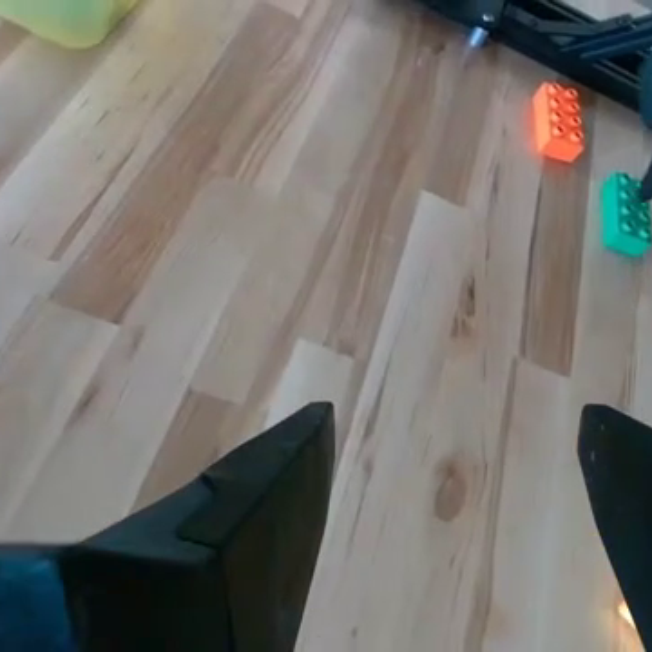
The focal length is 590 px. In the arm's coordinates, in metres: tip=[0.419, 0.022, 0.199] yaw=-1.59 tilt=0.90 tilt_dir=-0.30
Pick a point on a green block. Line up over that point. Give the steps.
Green block: at (625, 214)
Spot straight below the gripper: (296, 570)
Error right in the image ≈ 0.222 m
Error up in the image ≈ 0.259 m
Image right, in the arm's axes = (cos(yaw), sin(yaw)) = (cos(-1.59), sin(-1.59)) = (-0.019, -1.000)
Image up, in the arm's axes = (-sin(yaw), cos(yaw)) = (1.000, -0.019)
Move = error right · image right + error up · image up = 0.222 · (-0.019, -1.000) + 0.259 · (1.000, -0.019) = (0.255, -0.227) m
Target = tip + move = (0.419, 0.022) + (0.255, -0.227) = (0.674, -0.205) m
Distance to move = √(0.255² + (-0.227)²) = 0.341 m
Lined up already (within 0.02 m)? 0.341 ≥ 0.02, so no
